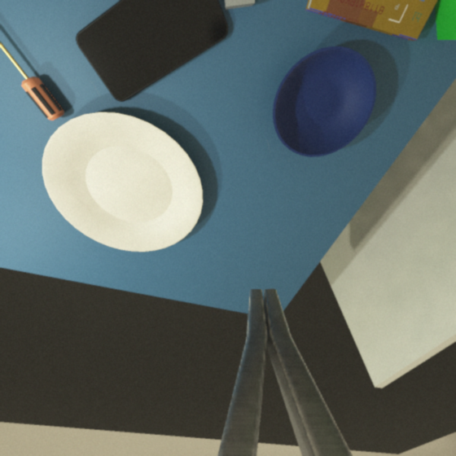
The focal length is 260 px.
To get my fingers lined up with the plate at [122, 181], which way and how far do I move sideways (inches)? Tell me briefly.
Probably 6.9 in to the left.
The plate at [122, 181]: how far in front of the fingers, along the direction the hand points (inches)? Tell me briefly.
Around 11.7 in forward.
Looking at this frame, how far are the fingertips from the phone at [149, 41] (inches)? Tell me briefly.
Estimated at 12.7 in.
